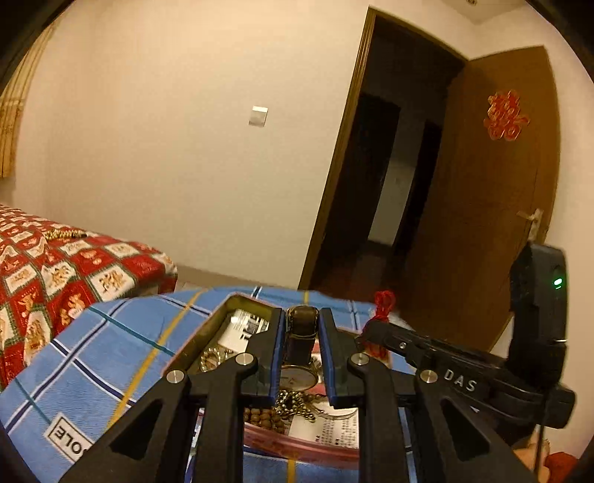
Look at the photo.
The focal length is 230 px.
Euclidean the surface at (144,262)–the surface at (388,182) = 115.3 inches
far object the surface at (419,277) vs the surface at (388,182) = the surface at (388,182)
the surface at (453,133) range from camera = 44.4 inches
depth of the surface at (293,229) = 50.8 inches
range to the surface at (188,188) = 44.9 inches
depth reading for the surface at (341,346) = 3.6 inches
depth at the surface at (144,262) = 15.4 inches
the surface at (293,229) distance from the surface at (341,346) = 47.9 inches
